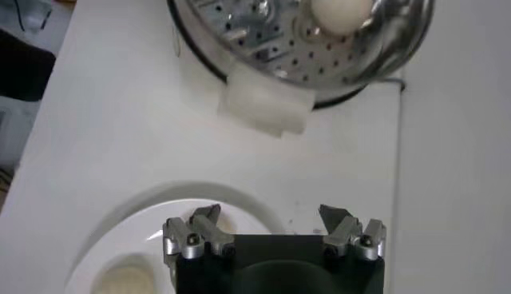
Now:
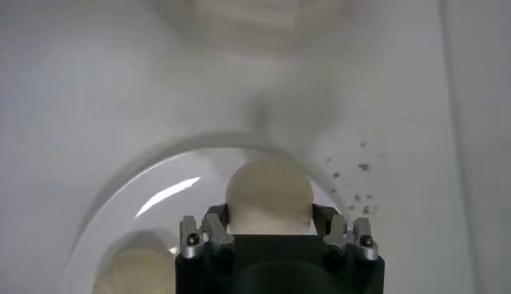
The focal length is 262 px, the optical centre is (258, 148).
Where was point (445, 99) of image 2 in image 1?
[429, 163]
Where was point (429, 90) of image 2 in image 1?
[417, 154]
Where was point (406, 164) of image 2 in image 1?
[389, 217]
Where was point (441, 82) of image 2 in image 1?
[428, 148]
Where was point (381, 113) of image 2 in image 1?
[373, 168]
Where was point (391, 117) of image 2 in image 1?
[381, 173]
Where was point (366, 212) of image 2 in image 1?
hidden
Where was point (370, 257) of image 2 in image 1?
on the gripper
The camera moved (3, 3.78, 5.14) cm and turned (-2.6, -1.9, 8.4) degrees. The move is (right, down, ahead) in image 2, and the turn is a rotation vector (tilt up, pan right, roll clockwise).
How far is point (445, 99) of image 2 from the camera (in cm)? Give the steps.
Match in image 1: (429, 163)
Lens distortion: small
Corrected for the turn = (429, 163) rotated by (2.6, 1.9, -8.4) degrees = (441, 125)
Disparity in y = 125 − 99 = 26 px
Pixels from centre = 125 − 148 = -23 px
Depth = (focal length × move down − pixels from centre × move ahead) ÷ disparity = (262 × 3.78 − (-23) × 5.14) ÷ 26 = (990.36 − (-118.22)) ÷ 26 = 1108.58 ÷ 26 = 42.6 cm
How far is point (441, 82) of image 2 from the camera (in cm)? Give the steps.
Match in image 1: (428, 148)
Lens distortion: small
Corrected for the turn = (428, 148) rotated by (2.6, 1.9, -8.4) degrees = (438, 110)
Disparity in y = 110 − 82 = 28 px
Pixels from centre = 110 − 148 = -38 px
Depth = (focal length × move down − pixels from centre × move ahead) ÷ disparity = (262 × 3.78 − (-38) × 5.14) ÷ 28 = (990.36 − (-195.32)) ÷ 28 = 1185.68 ÷ 28 = 42.3 cm
